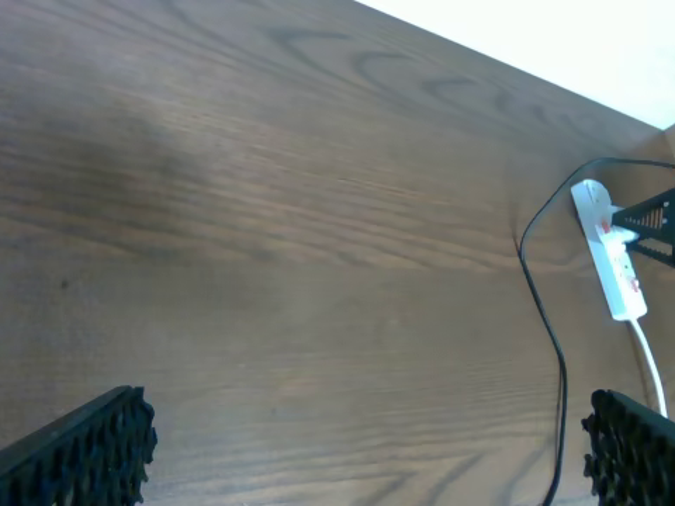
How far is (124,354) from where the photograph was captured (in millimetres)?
311

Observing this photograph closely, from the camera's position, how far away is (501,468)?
41.7cm

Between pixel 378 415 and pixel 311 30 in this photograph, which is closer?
pixel 378 415

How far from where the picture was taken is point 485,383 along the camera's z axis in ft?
1.465

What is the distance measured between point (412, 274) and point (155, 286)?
23.4 centimetres

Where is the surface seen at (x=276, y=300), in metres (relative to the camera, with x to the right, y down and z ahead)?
(-0.048, 0.038, 0.374)

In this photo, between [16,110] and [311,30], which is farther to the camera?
[311,30]

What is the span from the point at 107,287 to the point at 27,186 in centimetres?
8.4

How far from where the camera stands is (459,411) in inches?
16.49

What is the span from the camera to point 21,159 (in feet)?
1.065

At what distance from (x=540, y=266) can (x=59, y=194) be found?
1.651 feet

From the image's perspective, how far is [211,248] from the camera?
14.31 inches

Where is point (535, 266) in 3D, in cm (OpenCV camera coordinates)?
(24.8, 1.7, 55.1)

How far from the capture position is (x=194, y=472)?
0.998 ft

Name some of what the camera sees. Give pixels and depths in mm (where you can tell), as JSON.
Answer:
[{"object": "socket", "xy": [613, 253], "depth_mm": 605}, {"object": "cable", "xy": [549, 329]}]

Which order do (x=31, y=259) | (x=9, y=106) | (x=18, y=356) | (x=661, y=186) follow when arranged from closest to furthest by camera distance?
(x=18, y=356), (x=31, y=259), (x=9, y=106), (x=661, y=186)

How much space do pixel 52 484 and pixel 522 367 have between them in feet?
1.576

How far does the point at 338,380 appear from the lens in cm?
37.5
